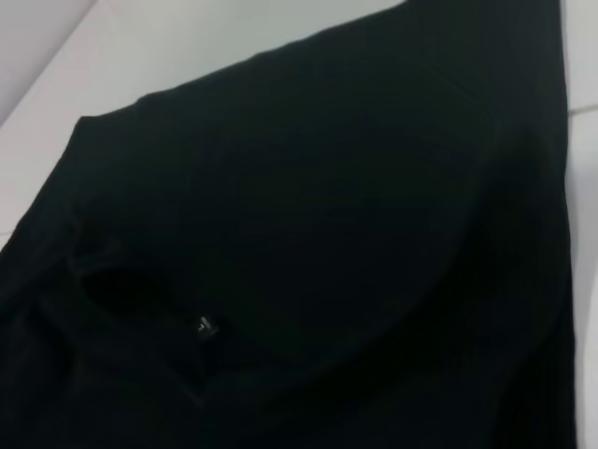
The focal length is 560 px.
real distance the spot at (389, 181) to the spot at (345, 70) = 0.152 m.
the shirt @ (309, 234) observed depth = 0.361 m.
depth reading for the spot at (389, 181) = 0.356 m.
